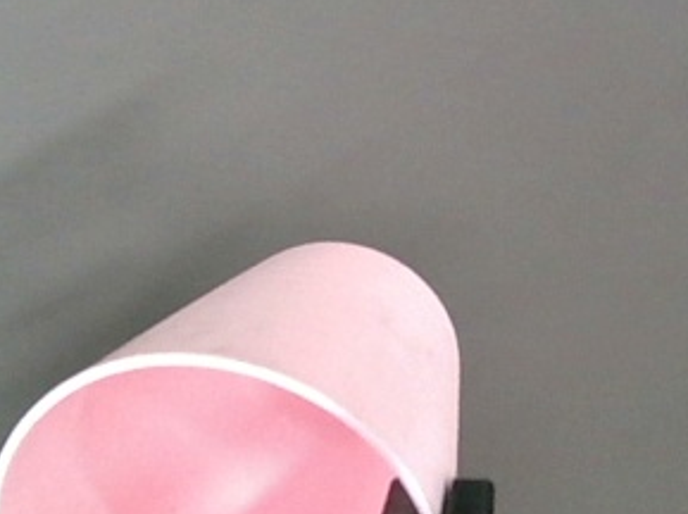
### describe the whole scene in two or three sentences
A cup with a pale rim sits at the bottom of the view, its open end partly cut off by the frame. Small dark pieces, probably gripper fingertips, show at the bottom edge by the rim. The rest is a plain surface with faint shadows.

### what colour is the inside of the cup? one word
Pink

### How far back from the lens is the point at (496,53) (m)?
Its depth is about 0.515 m.

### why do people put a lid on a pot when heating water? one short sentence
It traps heat so the water boils sooner.

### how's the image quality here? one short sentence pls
The image is a bit soft and grainy, but the main shapes are clear.

### From the camera, how far is the point at (67,489) (m)?
About 0.194 m from the camera.

### how far away is the point at (384,205) from the camera in this shot
Report lengths in m.
Roughly 0.559 m.

### Need to know if the point at (413,232) is further from the camera than the cup at (251,446). (Y/N)
Y.

